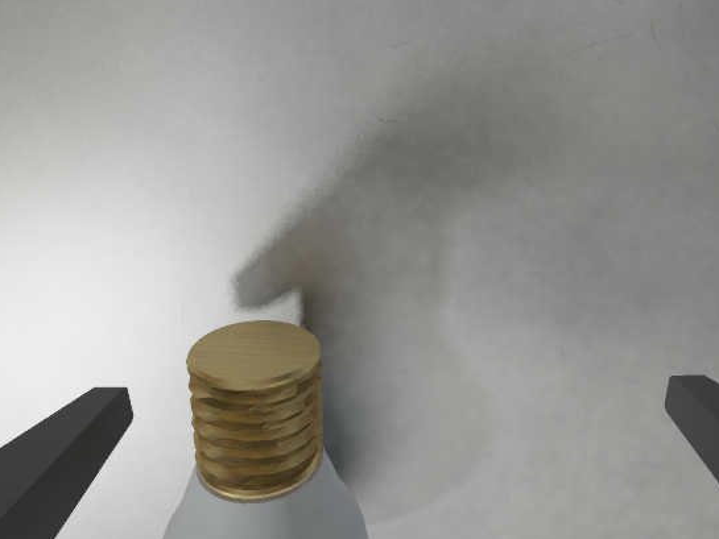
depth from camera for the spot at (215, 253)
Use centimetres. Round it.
That's 12 cm.
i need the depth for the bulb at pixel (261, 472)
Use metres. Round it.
Its depth is about 0.10 m.
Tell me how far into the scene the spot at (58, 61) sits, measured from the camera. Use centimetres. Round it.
Looks like 11 cm.
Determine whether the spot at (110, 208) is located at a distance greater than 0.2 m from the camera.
Nope.
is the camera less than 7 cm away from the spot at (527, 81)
Nope.
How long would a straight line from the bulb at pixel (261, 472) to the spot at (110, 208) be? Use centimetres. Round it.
About 7 cm, straight-line.
